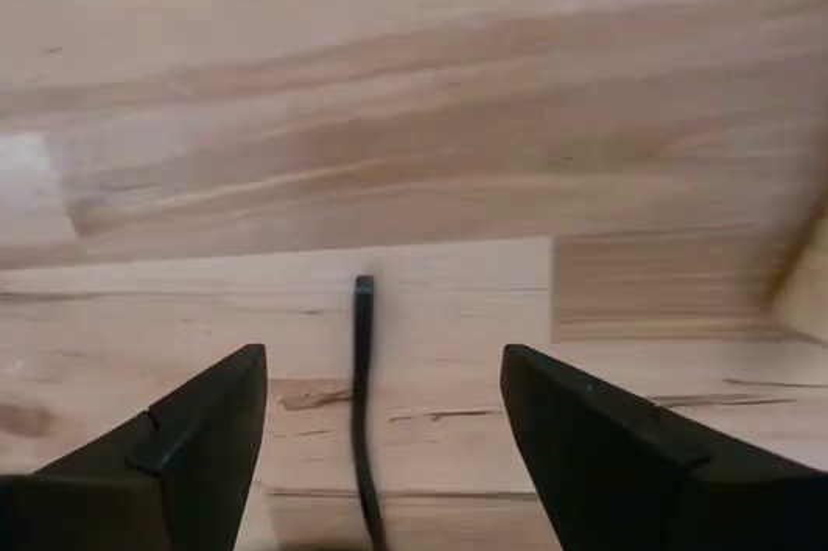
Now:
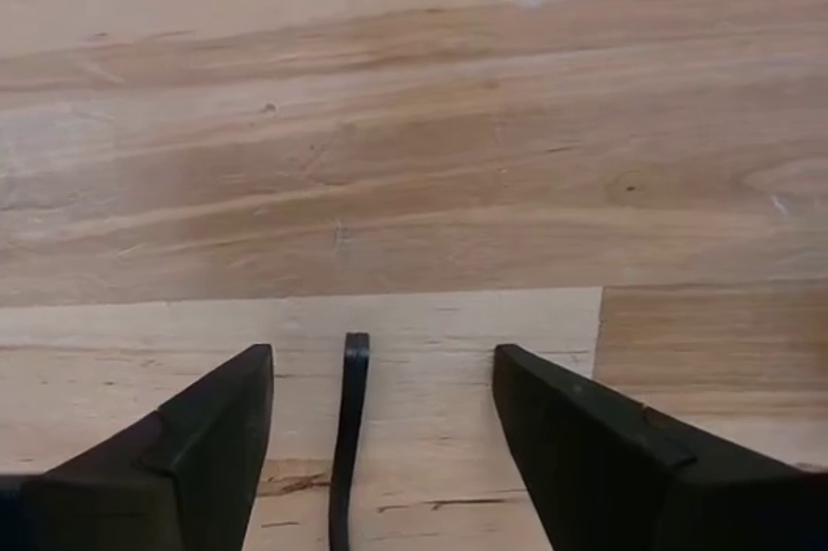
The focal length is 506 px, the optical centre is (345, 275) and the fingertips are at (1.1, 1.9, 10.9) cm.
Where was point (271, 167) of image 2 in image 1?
[297, 153]
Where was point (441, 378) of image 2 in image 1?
[434, 311]
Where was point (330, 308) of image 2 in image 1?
[347, 258]
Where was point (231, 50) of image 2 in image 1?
[265, 70]
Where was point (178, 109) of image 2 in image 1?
[230, 114]
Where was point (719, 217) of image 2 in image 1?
[643, 178]
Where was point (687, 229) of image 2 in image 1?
[617, 189]
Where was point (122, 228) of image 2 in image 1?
[194, 201]
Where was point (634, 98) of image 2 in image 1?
[564, 90]
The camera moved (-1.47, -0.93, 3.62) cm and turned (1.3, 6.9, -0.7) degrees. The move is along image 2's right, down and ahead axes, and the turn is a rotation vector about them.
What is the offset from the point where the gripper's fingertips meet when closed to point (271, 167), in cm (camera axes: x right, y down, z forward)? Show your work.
Same point in image 1: (297, 153)
Lens distortion: small
With the camera's turn undone = (297, 153) rotated by (-1.3, -6.9, 0.7) degrees = (236, 162)
Disparity in x = 236 - 271 = -35 px
Pixels from centre = 236 - 345 = -109 px
Depth = (focal length * move right - pixels from centre * move ahead) / disparity = (506 * (-1.47) - (-109) * 3.62) / (-35) = (-743.82 - (-394.58)) / (-35) = -349.24 / (-35) = 10.0 cm
Right of the camera = (x - centre x) * depth / focal length = (271 - 345) * 10.0 / 506 = -1.5 cm
Down from the camera = (y - centre y) * depth / focal length = (167 - 275) * 10.0 / 506 = -2.1 cm
Offset = (right, down, depth) - fingertips = (-1.5, -2.1, 10.0) - (1.1, 1.9, 10.9) = (-2.6, -4.0, -0.9) cm
Is that point where the fingertips would close? no
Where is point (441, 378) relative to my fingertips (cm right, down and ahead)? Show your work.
Same point in image 1: (434, 311)
Lens distortion: small
With the camera's turn undone = (434, 311) rotated by (-1.3, -6.9, 0.7) degrees = (372, 323)
Disparity in x = 372 - 441 = -69 px
Pixels from centre = 372 - 345 = 27 px
Depth = (focal length * move right - pixels from centre * move ahead) / disparity = (506 * (-1.47) - 27 * 3.62) / (-69) = (-743.82 - 97.74) / (-69) = -841.56 / (-69) = 12.2 cm
Right of the camera = (x - centre x) * depth / focal length = (441 - 345) * 12.2 / 506 = 2.3 cm
Down from the camera = (y - centre y) * depth / focal length = (378 - 275) * 12.2 / 506 = 2.5 cm
Offset = (right, down, depth) - fingertips = (2.3, 2.5, 12.2) - (1.1, 1.9, 10.9) = (1.2, 0.6, 1.3) cm
Is that point where the fingertips would close? maybe
